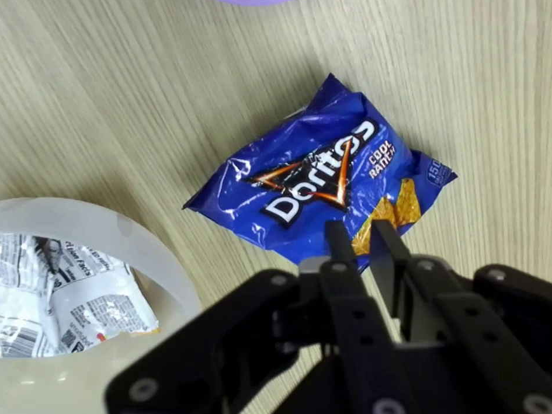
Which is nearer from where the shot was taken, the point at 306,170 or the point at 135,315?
the point at 306,170

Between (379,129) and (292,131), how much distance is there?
0.051 m

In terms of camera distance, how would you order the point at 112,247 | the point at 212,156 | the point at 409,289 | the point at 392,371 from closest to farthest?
the point at 392,371 < the point at 409,289 < the point at 112,247 < the point at 212,156

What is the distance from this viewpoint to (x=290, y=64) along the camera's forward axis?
0.872 ft

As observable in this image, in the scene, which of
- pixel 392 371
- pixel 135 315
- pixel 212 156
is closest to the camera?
pixel 392 371

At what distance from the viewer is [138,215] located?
31.4 cm

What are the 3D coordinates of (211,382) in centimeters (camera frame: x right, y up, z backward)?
(-1.3, -3.6, -8.7)

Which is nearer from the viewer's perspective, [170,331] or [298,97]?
[298,97]

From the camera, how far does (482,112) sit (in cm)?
29.7

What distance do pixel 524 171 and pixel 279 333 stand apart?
288 mm

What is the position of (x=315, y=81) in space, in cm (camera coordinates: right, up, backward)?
(2.5, 8.0, -27.3)

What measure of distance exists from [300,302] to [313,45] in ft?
0.620

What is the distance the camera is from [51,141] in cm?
27.8

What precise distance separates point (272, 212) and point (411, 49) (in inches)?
5.34

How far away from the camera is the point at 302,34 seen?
0.843 feet

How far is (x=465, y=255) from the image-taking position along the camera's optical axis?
1.212 ft

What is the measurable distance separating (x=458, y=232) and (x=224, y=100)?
22.1 centimetres

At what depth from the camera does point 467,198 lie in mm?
337

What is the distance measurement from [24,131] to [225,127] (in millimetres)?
126

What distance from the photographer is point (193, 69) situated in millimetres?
262

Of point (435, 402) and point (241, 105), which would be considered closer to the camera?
point (435, 402)

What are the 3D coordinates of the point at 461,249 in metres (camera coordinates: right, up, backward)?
(0.159, -0.037, -0.365)

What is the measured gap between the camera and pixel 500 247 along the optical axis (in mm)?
368
